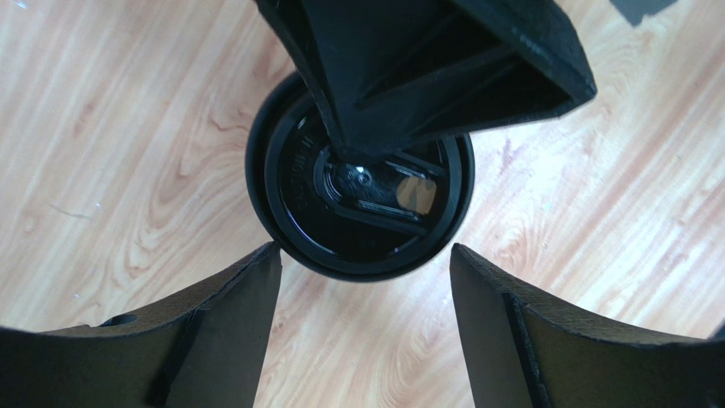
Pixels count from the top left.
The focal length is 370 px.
In the real scene, the black takeout coffee cup at (298, 182) and the spot at pixel (695, 221) are separated by twenty-eight centimetres, point to point.
Judging by eye, the black takeout coffee cup at (298, 182) is thirteen centimetres from the camera.
The spot at pixel (274, 28) and the spot at pixel (481, 218) are twenty-one centimetres apart.
The depth at the spot at pixel (662, 307) is twenty-six centimetres.
In this image, the depth of the spot at pixel (689, 313) is roughly twenty-six centimetres.
Along the camera's viewing axis, the spot at pixel (38, 244) is twenty-four centimetres out.
